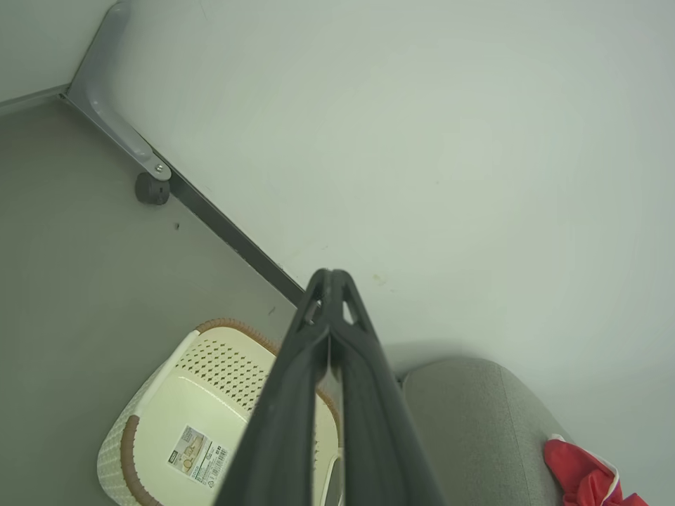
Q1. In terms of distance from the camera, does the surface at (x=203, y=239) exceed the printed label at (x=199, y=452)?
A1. yes

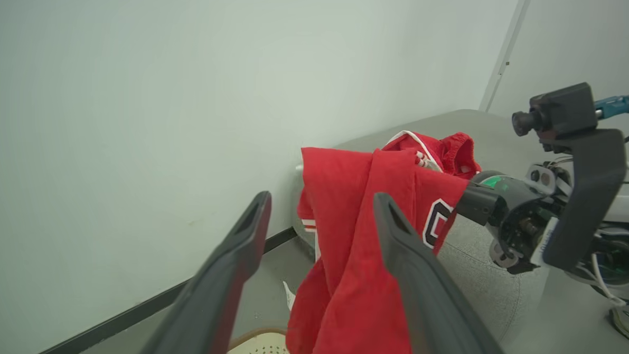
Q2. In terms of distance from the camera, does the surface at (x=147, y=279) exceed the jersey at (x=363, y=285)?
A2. yes

